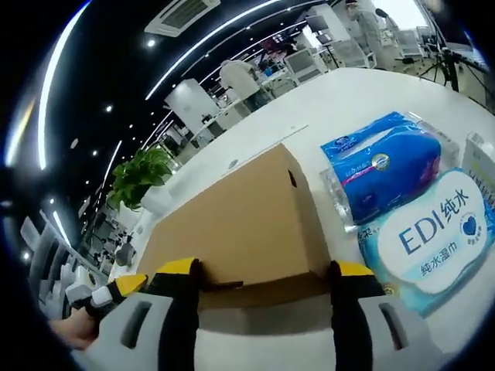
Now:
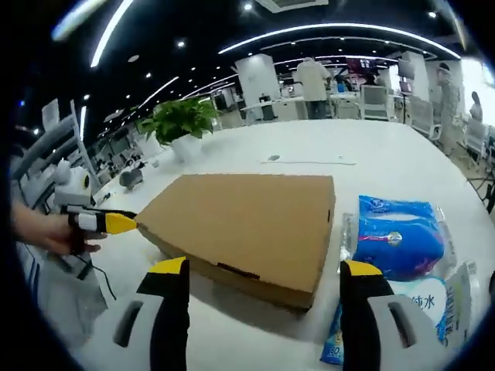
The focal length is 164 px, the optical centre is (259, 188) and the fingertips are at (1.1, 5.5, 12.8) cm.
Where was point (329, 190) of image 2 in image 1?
[284, 155]
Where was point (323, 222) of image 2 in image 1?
[290, 187]
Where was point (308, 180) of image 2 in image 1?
[263, 159]
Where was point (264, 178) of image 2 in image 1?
[225, 181]
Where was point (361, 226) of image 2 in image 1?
[338, 171]
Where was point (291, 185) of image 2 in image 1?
[251, 174]
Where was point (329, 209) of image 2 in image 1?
[290, 171]
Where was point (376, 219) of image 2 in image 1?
[350, 156]
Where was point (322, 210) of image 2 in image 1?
[283, 176]
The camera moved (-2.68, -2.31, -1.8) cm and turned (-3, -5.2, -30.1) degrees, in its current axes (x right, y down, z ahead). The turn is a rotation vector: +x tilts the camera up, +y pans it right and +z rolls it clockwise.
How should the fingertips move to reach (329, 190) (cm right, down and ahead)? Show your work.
In image 1: (284, 155)
Lens distortion: small
With the camera's turn undone = (284, 155) rotated by (3, 5.2, 30.1) degrees = (315, 167)
Disparity in y = 167 - 190 = -23 px
Pixels from centre = 167 - 188 = -21 px
Depth = (focal length * move down - pixels from centre * move ahead) / disparity = (164 * (-2.31) - (-21) * (-1.8)) / (-23) = (-378.84 - 37.8) / (-23) = -416.64 / (-23) = 18.1 cm
Right of the camera: about 8.2 cm
Down from the camera: about 0.2 cm
Offset = (right, down, depth) - fingertips = (8.2, 0.2, 18.1) - (1.1, 5.5, 12.8) = (7.1, -5.3, 5.3) cm
Is that point where the fingertips would close? no
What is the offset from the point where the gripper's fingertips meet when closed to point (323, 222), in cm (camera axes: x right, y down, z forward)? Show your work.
In image 1: (290, 187)
Lens distortion: too large to triangulate
Estimated depth: about 13.9 cm
Right of the camera: about 5.8 cm
Down from the camera: about 3.1 cm
Offset = (right, down, depth) - fingertips = (5.8, 3.1, 13.9) - (1.1, 5.5, 12.8) = (4.7, -2.4, 1.1) cm
Is that point where the fingertips would close? no
